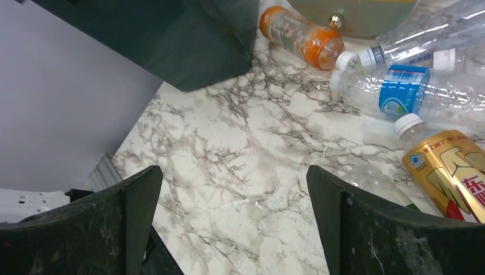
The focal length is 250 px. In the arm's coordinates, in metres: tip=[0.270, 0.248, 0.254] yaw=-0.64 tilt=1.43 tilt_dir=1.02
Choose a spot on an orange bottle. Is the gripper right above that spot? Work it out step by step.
Orange bottle: pixel (310, 40)
Spot straight below the gripper: (336, 229)
Offset right in the image ≈ 0.032 m (as if seen from straight overhead; perspective puts the point's pixel left of the landing spot)
Offset up in the image ≈ 0.273 m
Image right, in the arm's axes = (cos(yaw), sin(yaw)) = (cos(-0.64), sin(-0.64)) = (0.802, -0.597)
Image up, in the arm's axes = (-sin(yaw), cos(yaw)) = (0.597, 0.802)
Move = offset right × image right + offset up × image up = 0.032 × (0.802, -0.597) + 0.273 × (0.597, 0.802) = (0.189, 0.200) m
Target = tip + move = (0.270, 0.248) + (0.189, 0.200) = (0.459, 0.448) m
Distance to move = √(0.189² + 0.200²) = 0.275 m
Lined up (within 0.02 m)? 0.275 ≥ 0.02, so no
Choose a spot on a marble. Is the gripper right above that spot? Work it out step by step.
Marble: pixel (234, 137)
Spot straight below the gripper: (336, 229)
Offset right in the image ≈ -0.159 m
Offset up in the image ≈ 0.190 m
Image right, in the arm's axes = (cos(yaw), sin(yaw)) = (cos(-0.64), sin(-0.64)) = (0.802, -0.597)
Image up, in the arm's axes = (-sin(yaw), cos(yaw)) = (0.597, 0.802)
Move = offset right × image right + offset up × image up = -0.159 × (0.802, -0.597) + 0.190 × (0.597, 0.802) = (-0.014, 0.247) m
Target = tip + move = (0.270, 0.248) + (-0.014, 0.247) = (0.256, 0.495) m
Distance to move = √((-0.014)² + 0.247²) = 0.247 m
Lined up (within 0.02 m)? 0.247 ≥ 0.02, so no
